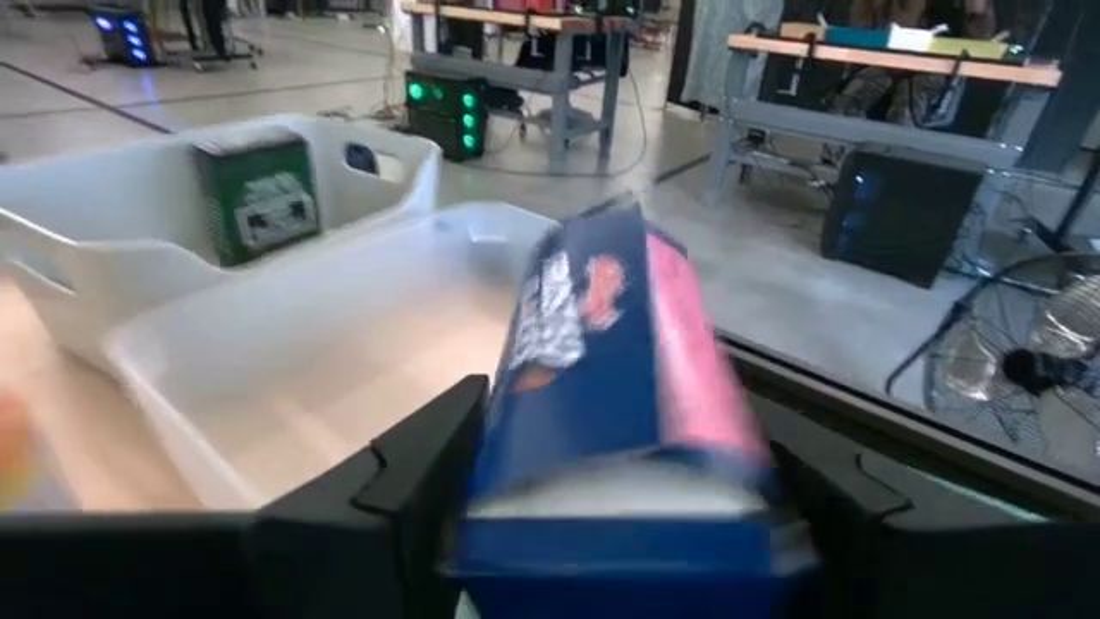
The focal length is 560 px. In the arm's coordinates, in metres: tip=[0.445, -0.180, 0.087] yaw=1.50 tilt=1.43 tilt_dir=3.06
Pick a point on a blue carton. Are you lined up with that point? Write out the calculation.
Blue carton: at (611, 386)
Going straight down, the gripper lands at: (601, 400)
Gap right in the image ≈ -0.002 m
Gap up in the image ≈ -0.025 m (measured in the arm's xy plane; from this camera angle, the point appears above the landing spot)
Image right, in the arm's axes = (cos(yaw), sin(yaw)) = (cos(1.50), sin(1.50)) = (0.071, 0.997)
Image up, in the arm's axes = (-sin(yaw), cos(yaw)) = (-0.997, 0.071)
Move = gap right × image right + gap up × image up = -0.002 × (0.071, 0.997) + (-0.025) × (-0.997, 0.071) = (0.025, -0.004) m
Target = tip + move = (0.445, -0.180) + (0.025, -0.004) = (0.470, -0.184) m
Length of the move = √(0.025² + (-0.004)²) = 0.025 m
Lined up (within 0.02 m)? 0.025 ≥ 0.02, so no
